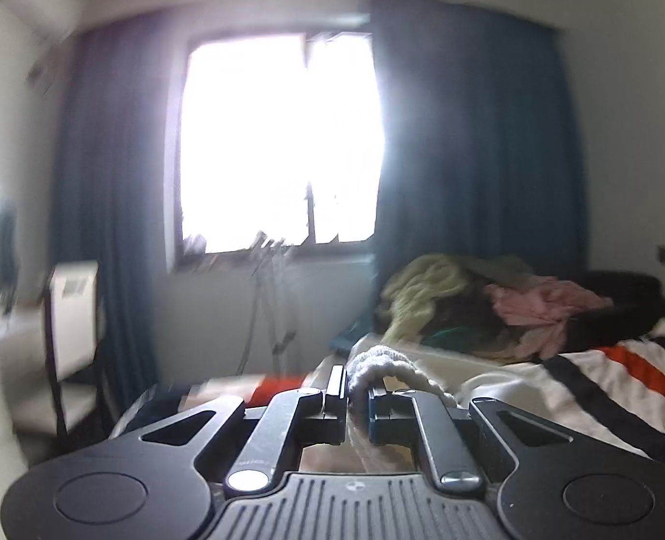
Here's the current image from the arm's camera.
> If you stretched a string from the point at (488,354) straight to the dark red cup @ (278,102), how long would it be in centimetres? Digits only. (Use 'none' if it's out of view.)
none
> If I'm looking through this camera, how far away is the point at (183,351) in centimetres? Digits only.
181
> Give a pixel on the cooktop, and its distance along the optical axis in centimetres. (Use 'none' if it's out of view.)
none
